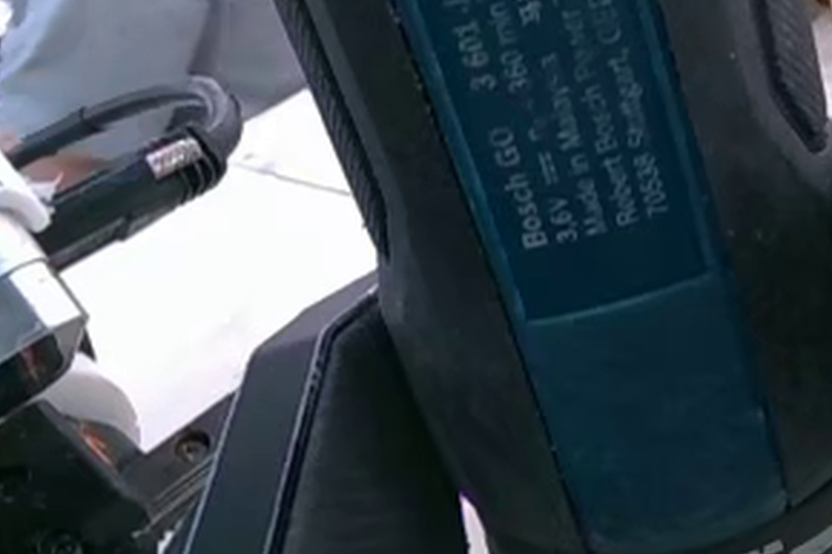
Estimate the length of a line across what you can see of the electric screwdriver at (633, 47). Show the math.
True size ≈ 3.1 cm
Endpoints: (329, 120), (806, 7)
Size in the image = sqrt((806 - 329)^2 + (120 - 7)^2) = 490 px
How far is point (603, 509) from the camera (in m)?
0.078
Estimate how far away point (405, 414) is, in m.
0.081
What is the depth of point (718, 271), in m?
0.070
